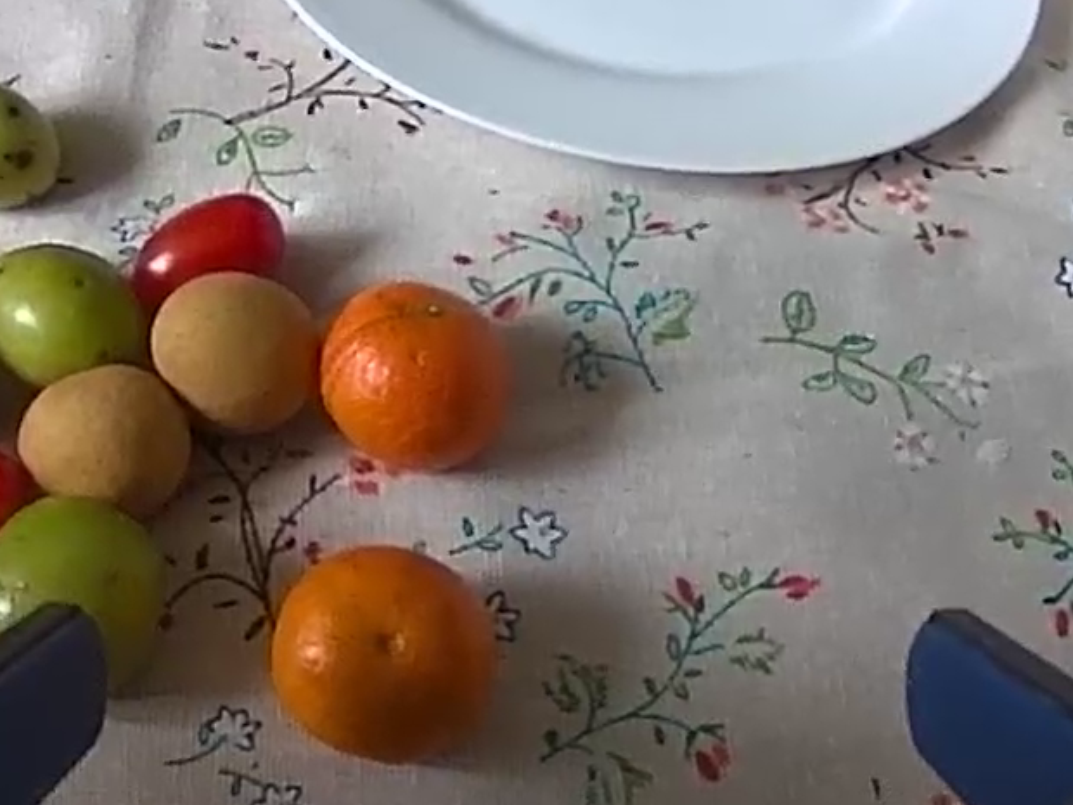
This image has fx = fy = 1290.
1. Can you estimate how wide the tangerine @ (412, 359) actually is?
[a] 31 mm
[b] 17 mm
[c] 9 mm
[a]
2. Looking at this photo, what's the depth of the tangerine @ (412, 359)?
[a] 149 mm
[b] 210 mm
[b]
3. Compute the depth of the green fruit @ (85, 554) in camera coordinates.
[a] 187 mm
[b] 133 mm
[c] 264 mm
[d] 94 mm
[a]
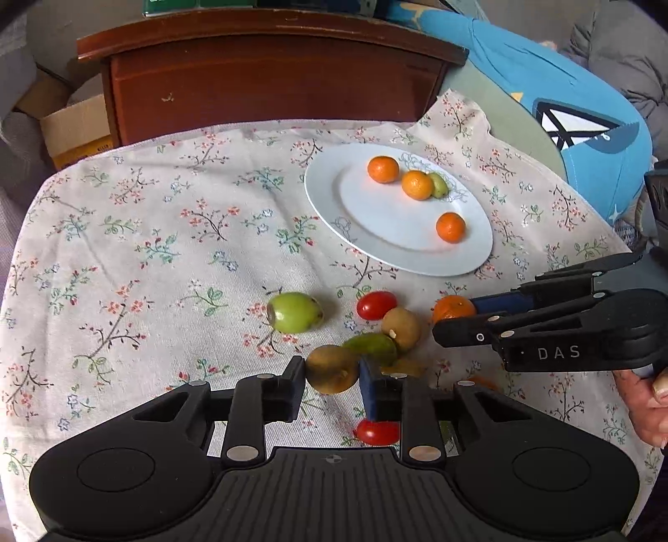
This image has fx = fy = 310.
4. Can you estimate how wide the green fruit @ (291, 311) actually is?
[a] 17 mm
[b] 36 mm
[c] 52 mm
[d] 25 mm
[b]
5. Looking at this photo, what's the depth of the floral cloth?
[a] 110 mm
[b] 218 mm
[b]
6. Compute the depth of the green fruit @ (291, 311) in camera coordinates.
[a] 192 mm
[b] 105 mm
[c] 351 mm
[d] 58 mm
[a]
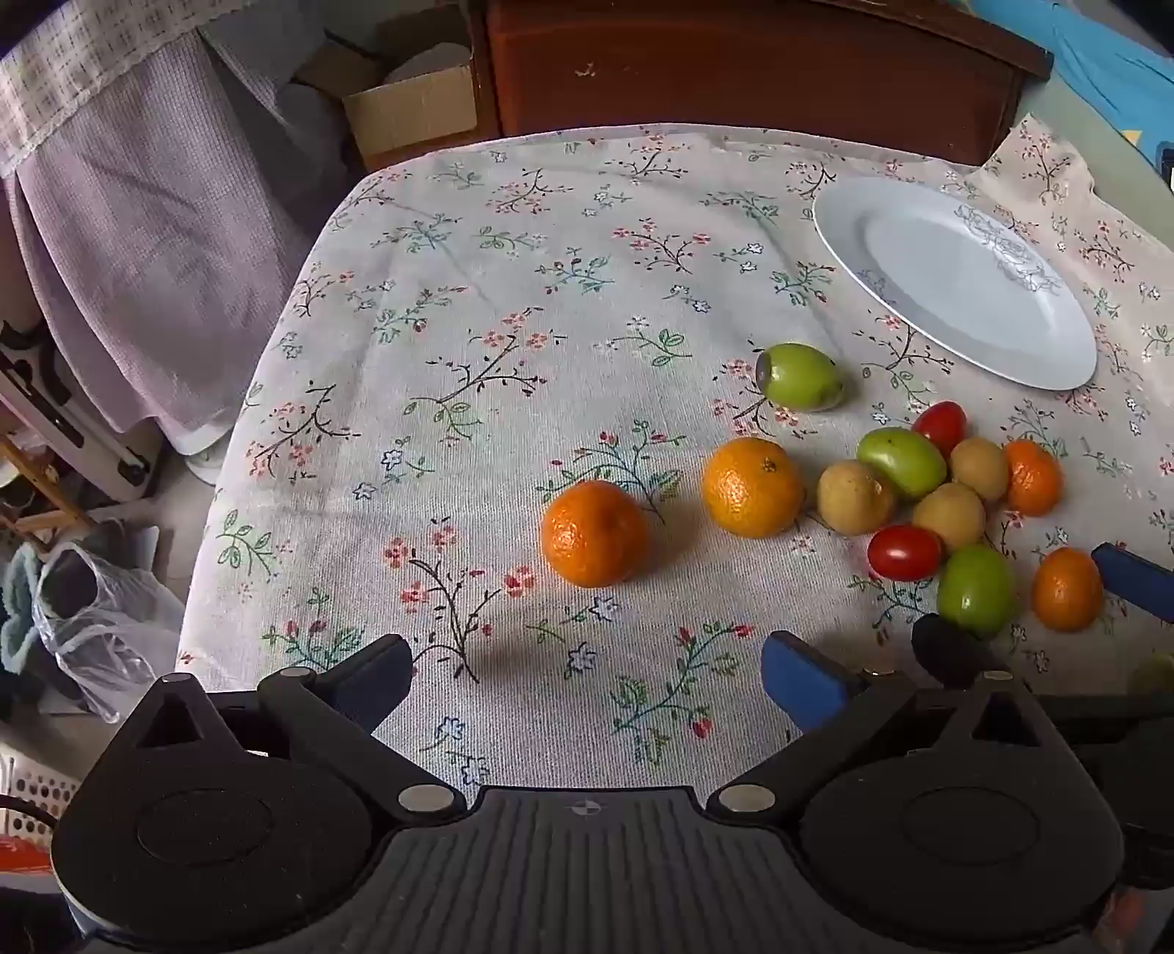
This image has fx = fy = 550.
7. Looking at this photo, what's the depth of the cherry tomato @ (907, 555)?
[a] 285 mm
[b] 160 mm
[b]
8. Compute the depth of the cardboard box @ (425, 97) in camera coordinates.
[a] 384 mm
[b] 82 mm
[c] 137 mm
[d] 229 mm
[a]
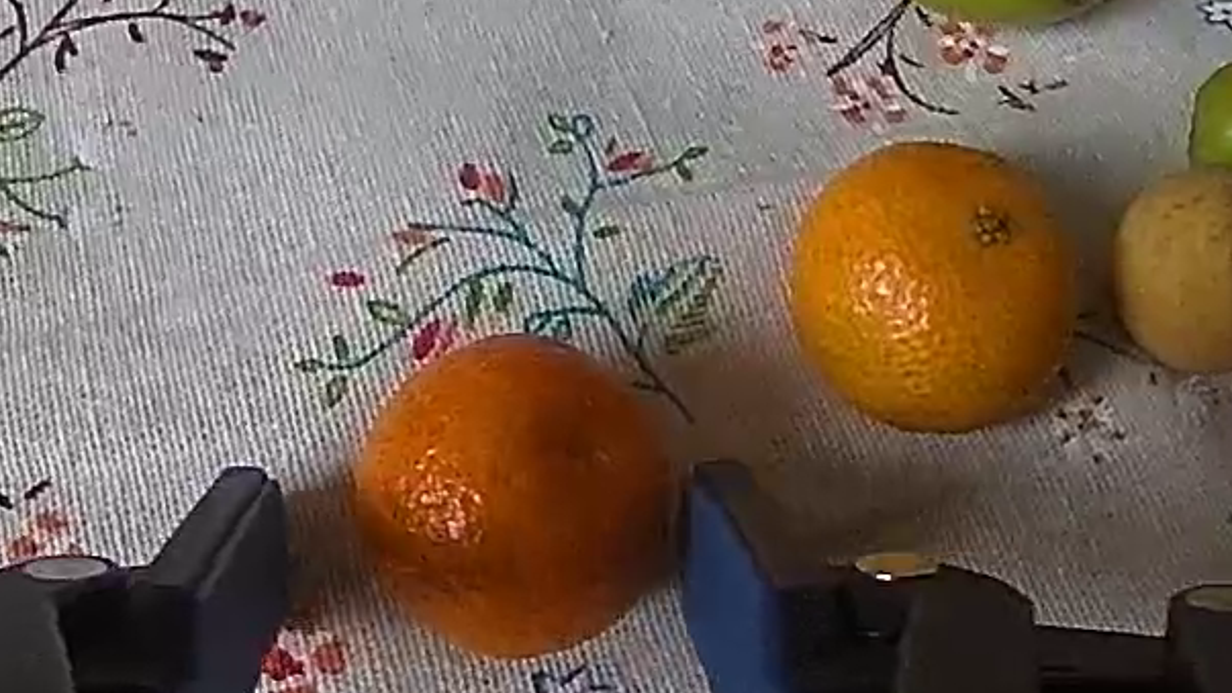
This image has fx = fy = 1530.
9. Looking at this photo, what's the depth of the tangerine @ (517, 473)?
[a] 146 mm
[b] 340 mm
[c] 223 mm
[a]
